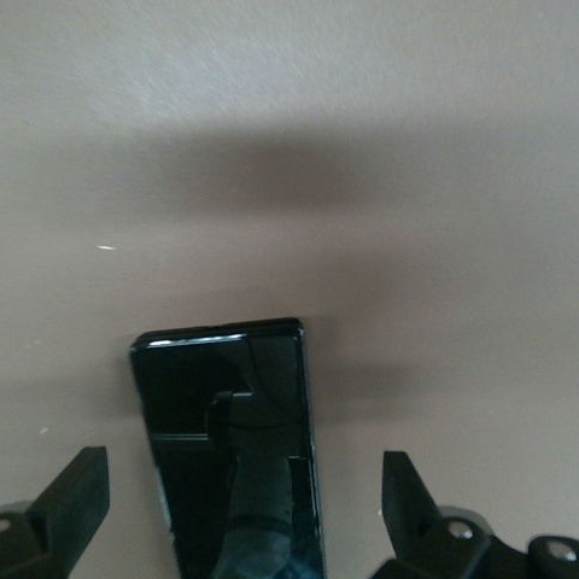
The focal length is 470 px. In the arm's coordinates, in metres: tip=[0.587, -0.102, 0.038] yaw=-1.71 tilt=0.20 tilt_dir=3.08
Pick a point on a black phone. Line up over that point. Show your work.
Black phone: pixel (222, 389)
Going straight down, the gripper lands at: (252, 407)
Offset right in the picture ≈ -0.012 m
Offset up in the picture ≈ 0.009 m
Picture right, in the arm's axes = (cos(yaw), sin(yaw)) = (cos(-1.71), sin(-1.71)) = (-0.139, -0.990)
Picture up, in the arm's axes = (-sin(yaw), cos(yaw)) = (0.990, -0.139)
Move = offset right × picture right + offset up × picture up = -0.012 × (-0.139, -0.990) + 0.009 × (0.990, -0.139) = (0.011, 0.011) m
Target = tip + move = (0.587, -0.102) + (0.011, 0.011) = (0.598, -0.091) m
Length of the move = √(0.011² + 0.011²) = 0.016 m
Already lined up (within 0.02 m)? 0.016 < 0.02, so yes
